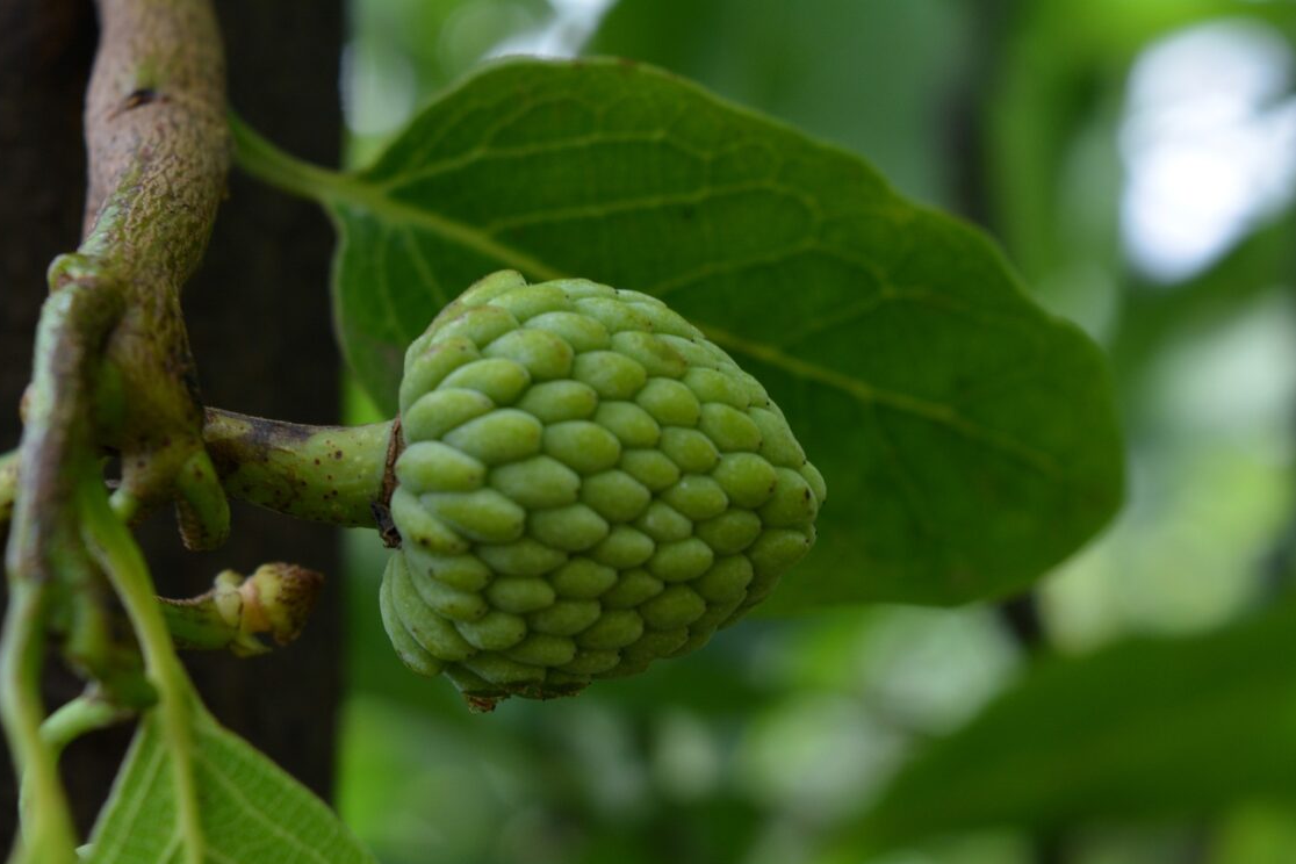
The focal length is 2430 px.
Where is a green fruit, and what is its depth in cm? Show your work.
Position in the image: (582, 490)
Edge pixels: (380, 598), (765, 393)
Size in the image = sqrt((765 - 380)**2 + (598 - 393)**2) = 436 px
True size ~ 3.9 cm
Depth = focal length * true size / size in the image = 2430 * 3.9 / 436 = 21.7 cm
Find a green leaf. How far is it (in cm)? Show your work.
Position in the image: (770, 287)
Edge pixels: (237, 134), (1114, 489)
Size in the image = sqrt((1114 - 237)**2 + (489 - 134)**2) = 946 px
True size ~ 10.5 cm
Depth = focal length * true size / size in the image = 2430 * 10.5 / 946 = 27.0 cm
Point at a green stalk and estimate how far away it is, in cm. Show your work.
Position in the image: (280, 164)
Edge pixels: (227, 124), (335, 193)
Size in the image = sqrt((335 - 227)**2 + (193 - 124)**2) = 128 px
True size ~ 1.4 cm
Depth = focal length * true size / size in the image = 2430 * 1.4 / 128 = 26.6 cm
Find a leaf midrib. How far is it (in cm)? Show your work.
Position in the image: (722, 339)
Edge pixels: (324, 186), (1060, 474)
Size in the image = sqrt((1060 - 324)**2 + (474 - 186)**2) = 790 px
True size ~ 8.9 cm
Depth = focal length * true size / size in the image = 2430 * 8.9 / 790 = 27.4 cm
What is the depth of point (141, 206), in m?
0.214
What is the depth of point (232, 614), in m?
0.212
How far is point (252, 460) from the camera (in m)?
0.207
